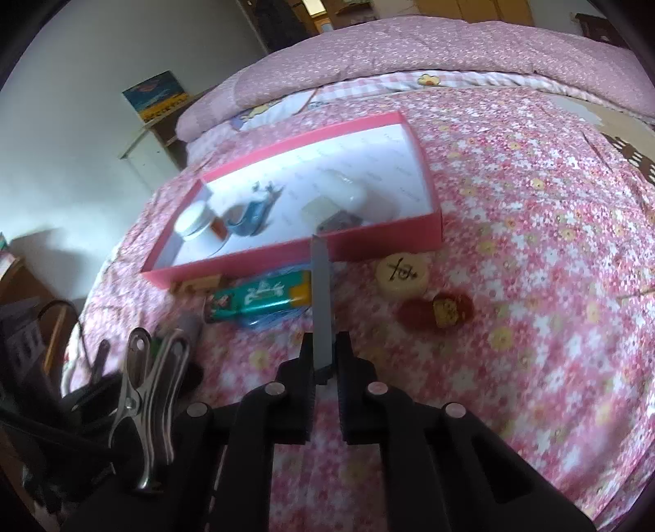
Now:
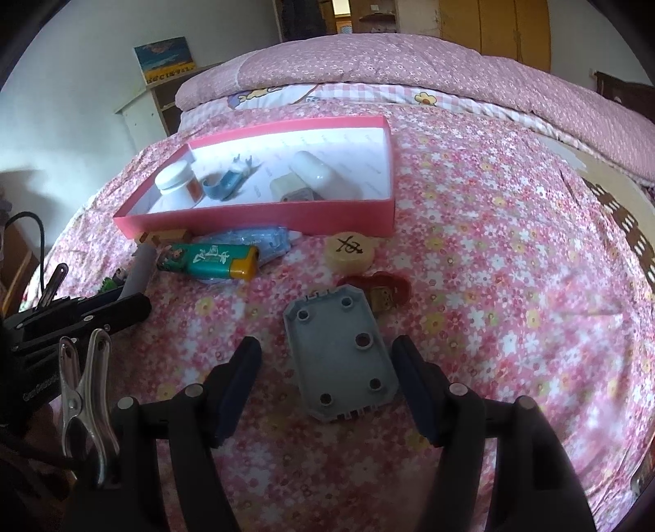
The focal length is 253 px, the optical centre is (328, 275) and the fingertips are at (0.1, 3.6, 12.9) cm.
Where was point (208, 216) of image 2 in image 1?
[241, 259]
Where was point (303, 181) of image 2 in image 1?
[335, 204]
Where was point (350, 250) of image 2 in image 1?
[404, 276]
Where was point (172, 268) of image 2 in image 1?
[223, 317]
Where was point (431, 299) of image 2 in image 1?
[495, 313]
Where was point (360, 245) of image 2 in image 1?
[413, 268]
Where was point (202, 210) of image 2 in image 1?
[233, 255]
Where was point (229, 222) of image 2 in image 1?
[265, 262]
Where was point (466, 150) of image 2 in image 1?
[490, 131]
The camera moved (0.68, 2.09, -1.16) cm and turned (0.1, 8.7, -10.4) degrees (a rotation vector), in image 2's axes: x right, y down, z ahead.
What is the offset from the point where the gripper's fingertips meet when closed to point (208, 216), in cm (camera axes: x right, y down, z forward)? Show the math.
In image 1: (241, 259)
Lens distortion: too large to triangulate
Estimated depth ≈ 17.1 cm
Right of the camera ≈ -9.0 cm
Down from the camera ≈ -4.4 cm
Offset = (right, down, depth) - fingertips = (-9.0, -4.4, 17.1) - (0.1, 3.6, 12.9) = (-9.1, -8.0, 4.2) cm
If I closed now, would that point be between the fingertips? no
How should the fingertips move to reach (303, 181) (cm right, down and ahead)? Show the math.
In image 1: (335, 204)
Lens distortion: too large to triangulate
Estimated depth ≈ 17.5 cm
Right of the camera ≈ -1.8 cm
Down from the camera ≈ -6.9 cm
Offset = (right, down, depth) - fingertips = (-1.8, -6.9, 17.5) - (0.1, 3.6, 12.9) = (-1.9, -10.5, 4.6) cm
If I closed now, would that point be between the fingertips? no
